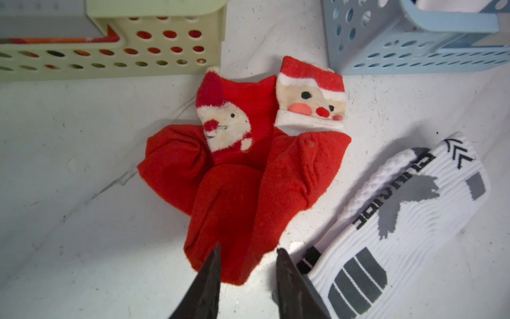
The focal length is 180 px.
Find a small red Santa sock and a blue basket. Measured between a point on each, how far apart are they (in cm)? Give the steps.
Small red Santa sock: at (310, 140), depth ≈ 12.6 cm
Blue basket: at (394, 39), depth ≈ 12.3 cm
Offset in the image plane ≈ 8.6 cm
Depth offset = 12.6 - 12.3 = 0.3 cm
Total distance = √(offset in the image plane² + depth offset²) = √(8.6² + 0.3²) = 8.6 cm
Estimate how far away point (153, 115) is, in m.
0.155
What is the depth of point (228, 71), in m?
0.167
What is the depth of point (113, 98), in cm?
15.1
